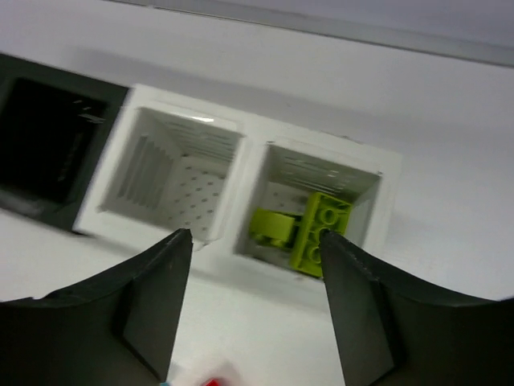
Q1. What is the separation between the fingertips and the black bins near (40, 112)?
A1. about 21.7 cm

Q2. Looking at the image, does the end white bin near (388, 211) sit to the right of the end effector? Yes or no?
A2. yes

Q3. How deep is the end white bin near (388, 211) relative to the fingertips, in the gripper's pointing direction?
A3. about 3.5 cm

